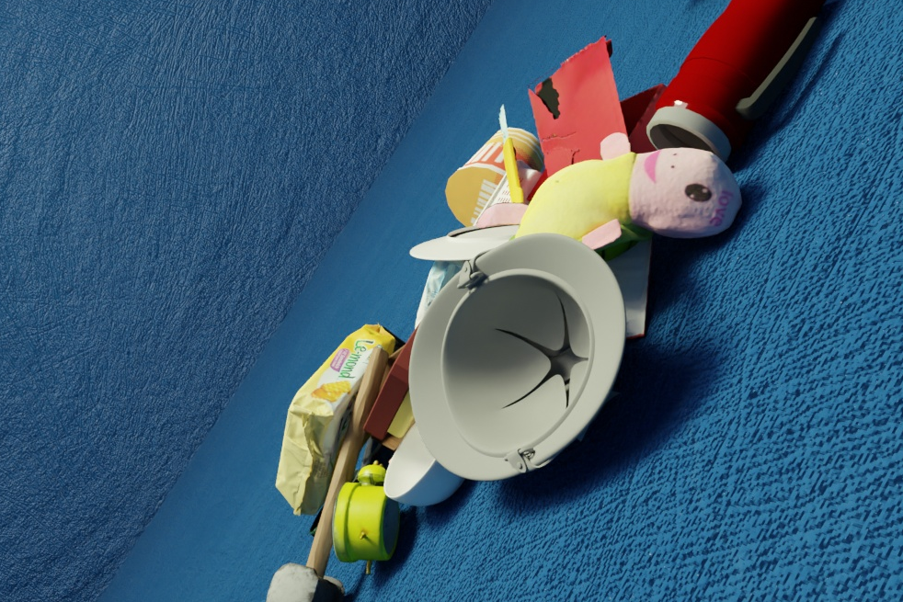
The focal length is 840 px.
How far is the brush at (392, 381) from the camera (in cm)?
87.8
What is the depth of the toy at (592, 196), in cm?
74.3
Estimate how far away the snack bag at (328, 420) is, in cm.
107.2
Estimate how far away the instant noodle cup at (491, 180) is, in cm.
120.4
